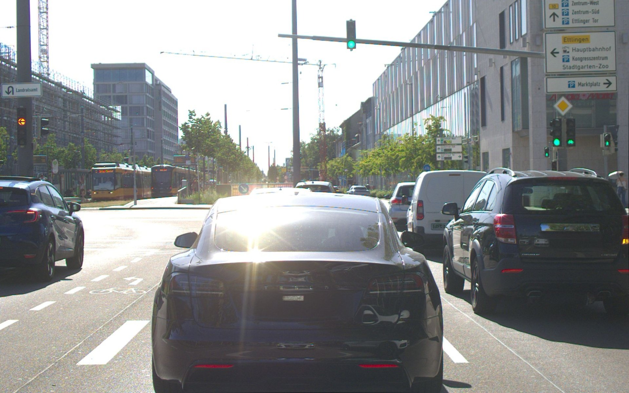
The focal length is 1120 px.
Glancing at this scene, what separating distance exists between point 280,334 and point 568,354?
4298 millimetres

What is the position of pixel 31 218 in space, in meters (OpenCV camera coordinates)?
(-4.13, 0.38, 16.55)

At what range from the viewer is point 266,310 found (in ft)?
22.6

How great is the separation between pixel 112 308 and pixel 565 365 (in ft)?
19.9

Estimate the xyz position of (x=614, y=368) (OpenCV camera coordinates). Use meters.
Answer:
(2.57, 1.48, 9.53)

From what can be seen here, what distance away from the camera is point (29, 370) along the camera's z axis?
365 inches

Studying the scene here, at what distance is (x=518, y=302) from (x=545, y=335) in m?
1.38

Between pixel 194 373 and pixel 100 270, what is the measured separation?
1286cm

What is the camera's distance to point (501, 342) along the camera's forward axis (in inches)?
431

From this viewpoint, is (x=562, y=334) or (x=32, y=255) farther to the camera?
(x=32, y=255)

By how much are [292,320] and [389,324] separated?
0.59 metres

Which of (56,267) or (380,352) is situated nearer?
(380,352)

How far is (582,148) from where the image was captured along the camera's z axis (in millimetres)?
72373

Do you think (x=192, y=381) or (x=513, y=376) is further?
(x=513, y=376)

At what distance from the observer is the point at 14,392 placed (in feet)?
27.4

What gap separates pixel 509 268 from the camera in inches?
496

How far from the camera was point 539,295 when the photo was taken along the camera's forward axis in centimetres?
1224

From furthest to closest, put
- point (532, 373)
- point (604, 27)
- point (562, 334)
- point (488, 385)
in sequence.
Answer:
1. point (604, 27)
2. point (562, 334)
3. point (532, 373)
4. point (488, 385)

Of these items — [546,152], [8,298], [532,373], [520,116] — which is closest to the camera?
[532,373]

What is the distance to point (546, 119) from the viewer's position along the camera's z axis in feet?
218

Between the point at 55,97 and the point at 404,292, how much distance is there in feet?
86.7

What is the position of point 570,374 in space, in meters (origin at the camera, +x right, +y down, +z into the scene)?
(2.09, 1.47, 9.10)

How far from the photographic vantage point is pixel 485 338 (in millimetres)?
11112
